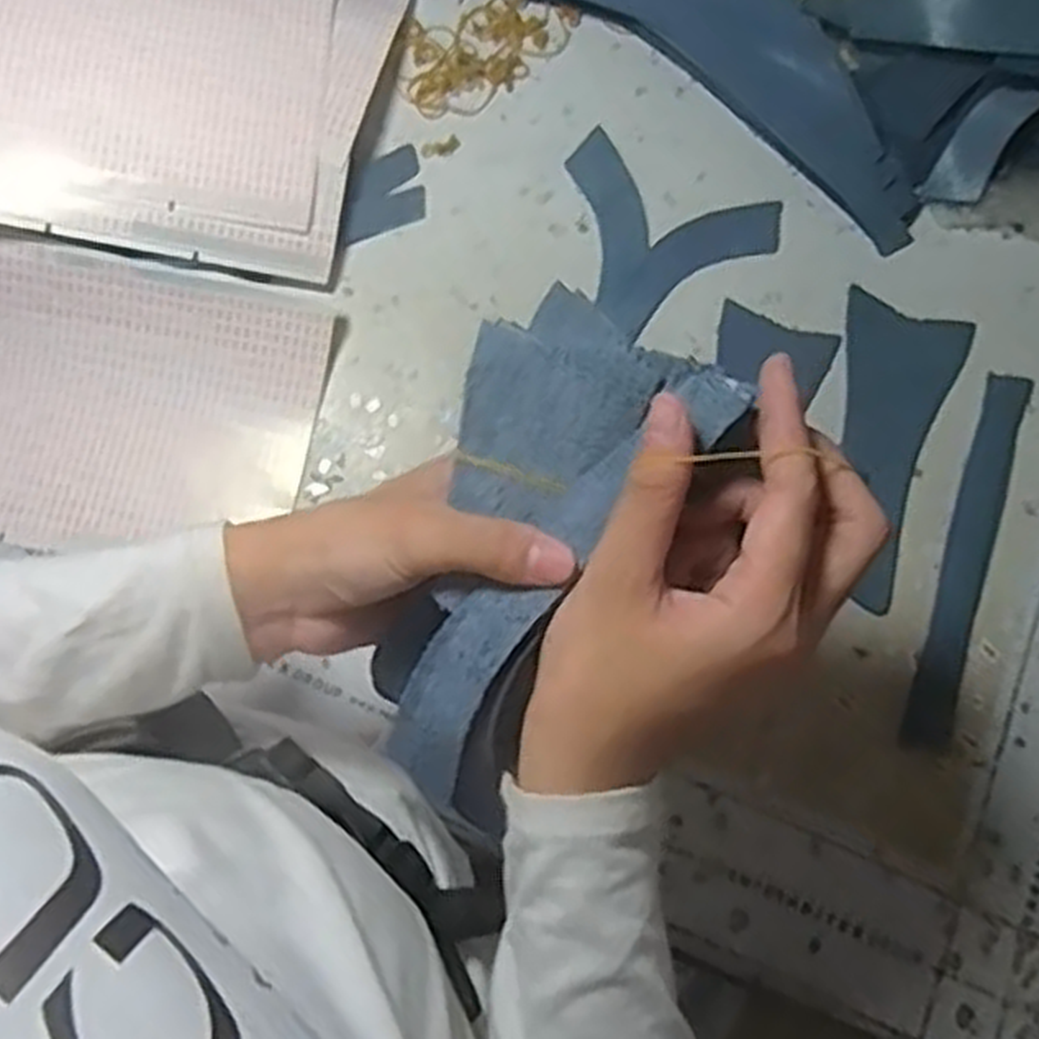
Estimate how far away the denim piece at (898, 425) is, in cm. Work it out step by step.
Edges: (963, 321), (872, 614)
Real size ~ 15.4 cm
Size in pixels = sqrt((963 - 872)**2 + (614 - 321)**2) = 307 px
Focal length ~ 1060 px
Distance = focal length * real size / size in pixels = 1060 * 15.4 / 307 = 53.2 cm
